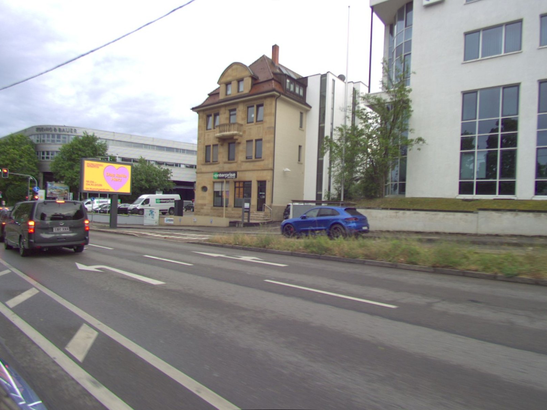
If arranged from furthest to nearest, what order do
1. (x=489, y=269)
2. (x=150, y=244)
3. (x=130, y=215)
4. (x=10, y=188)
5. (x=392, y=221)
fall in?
(x=10, y=188), (x=130, y=215), (x=392, y=221), (x=150, y=244), (x=489, y=269)

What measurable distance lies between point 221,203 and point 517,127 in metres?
24.1

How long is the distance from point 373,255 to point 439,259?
1754 mm

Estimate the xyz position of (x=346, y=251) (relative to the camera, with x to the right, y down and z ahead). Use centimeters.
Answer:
(222, 138, 1024)

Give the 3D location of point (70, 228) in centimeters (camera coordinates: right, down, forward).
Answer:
(-687, 77, 1168)

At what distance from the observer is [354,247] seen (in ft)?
33.6

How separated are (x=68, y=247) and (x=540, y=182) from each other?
71.7ft

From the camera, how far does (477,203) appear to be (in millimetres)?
17283

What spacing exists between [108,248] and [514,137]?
69.7 ft

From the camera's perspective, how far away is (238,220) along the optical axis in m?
31.6

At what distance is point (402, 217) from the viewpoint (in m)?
18.3

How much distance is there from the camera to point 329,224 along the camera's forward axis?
51.4 feet

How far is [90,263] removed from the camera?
1017 centimetres

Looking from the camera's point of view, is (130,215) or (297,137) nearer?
(297,137)

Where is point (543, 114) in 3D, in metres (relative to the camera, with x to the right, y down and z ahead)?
(14.08, -4.57, 17.61)

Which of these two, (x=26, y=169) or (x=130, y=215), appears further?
(x=26, y=169)

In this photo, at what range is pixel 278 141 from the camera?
30320mm

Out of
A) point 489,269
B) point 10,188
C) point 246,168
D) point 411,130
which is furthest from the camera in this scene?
point 10,188

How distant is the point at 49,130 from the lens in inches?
2838

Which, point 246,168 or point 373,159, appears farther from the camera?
point 246,168

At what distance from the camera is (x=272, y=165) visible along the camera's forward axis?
29615 mm

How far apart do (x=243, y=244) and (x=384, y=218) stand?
907cm

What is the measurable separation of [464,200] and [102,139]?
75342 millimetres
